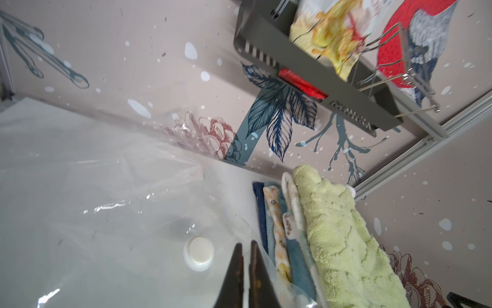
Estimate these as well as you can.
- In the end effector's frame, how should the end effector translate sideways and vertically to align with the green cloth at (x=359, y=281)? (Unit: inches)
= right by 8.1 and down by 9.7
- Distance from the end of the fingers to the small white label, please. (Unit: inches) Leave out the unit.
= 13.3
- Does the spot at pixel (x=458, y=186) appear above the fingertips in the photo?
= yes
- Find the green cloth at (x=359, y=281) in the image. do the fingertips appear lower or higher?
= higher
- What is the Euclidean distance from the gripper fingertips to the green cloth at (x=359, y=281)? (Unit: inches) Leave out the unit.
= 13.4
